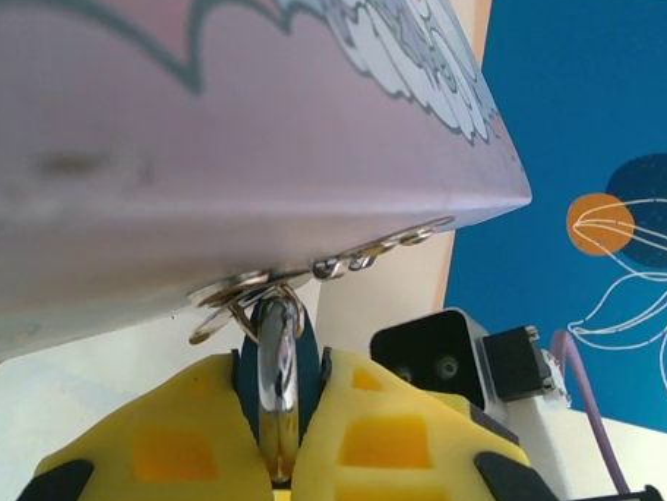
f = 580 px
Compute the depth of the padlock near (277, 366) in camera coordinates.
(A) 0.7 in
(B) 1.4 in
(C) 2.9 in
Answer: C
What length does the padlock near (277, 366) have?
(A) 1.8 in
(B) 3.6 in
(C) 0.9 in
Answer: C
